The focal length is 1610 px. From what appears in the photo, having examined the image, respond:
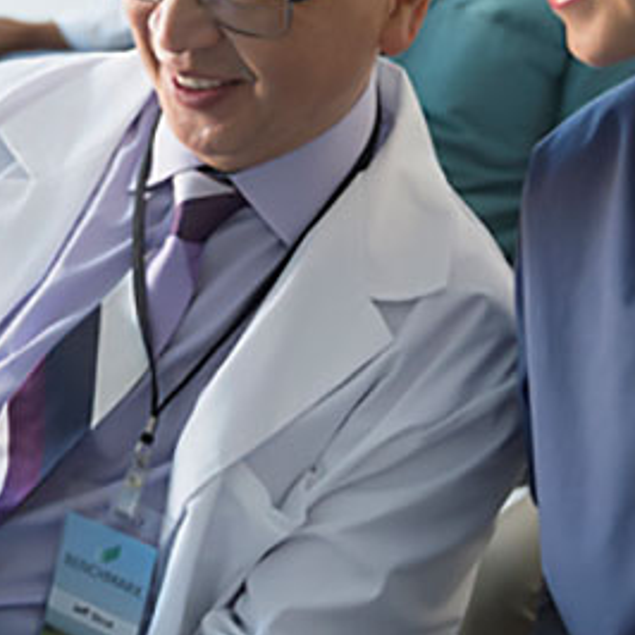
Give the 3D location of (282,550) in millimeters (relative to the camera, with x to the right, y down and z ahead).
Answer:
(-27, 189, 1326)

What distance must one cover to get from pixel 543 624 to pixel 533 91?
3.99 ft

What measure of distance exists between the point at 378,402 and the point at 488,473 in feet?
0.36

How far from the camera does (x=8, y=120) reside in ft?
5.31

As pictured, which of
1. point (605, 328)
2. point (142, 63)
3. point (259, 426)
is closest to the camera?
point (605, 328)

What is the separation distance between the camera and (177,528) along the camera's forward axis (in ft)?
4.39

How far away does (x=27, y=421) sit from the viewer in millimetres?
1424

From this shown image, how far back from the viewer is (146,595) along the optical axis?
53.2 inches

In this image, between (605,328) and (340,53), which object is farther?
(340,53)

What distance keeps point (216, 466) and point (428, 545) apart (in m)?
0.18

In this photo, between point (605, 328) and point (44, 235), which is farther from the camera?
point (44, 235)

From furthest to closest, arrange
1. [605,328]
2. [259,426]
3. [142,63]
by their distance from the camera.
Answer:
[142,63]
[259,426]
[605,328]

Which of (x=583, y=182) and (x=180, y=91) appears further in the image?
(x=180, y=91)

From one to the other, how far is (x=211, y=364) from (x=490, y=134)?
100cm

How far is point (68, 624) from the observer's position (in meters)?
1.40

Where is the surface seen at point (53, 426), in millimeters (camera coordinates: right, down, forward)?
(-226, 93, 1417)

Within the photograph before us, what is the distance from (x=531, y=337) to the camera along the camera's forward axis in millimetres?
1194

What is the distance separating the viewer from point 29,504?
1.43m

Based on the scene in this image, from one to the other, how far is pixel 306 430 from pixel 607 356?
1.08ft

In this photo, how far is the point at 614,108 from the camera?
120 cm

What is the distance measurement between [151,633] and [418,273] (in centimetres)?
37

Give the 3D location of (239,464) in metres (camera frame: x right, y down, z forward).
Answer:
(-0.06, 0.12, 1.34)

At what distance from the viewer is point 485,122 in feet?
7.63
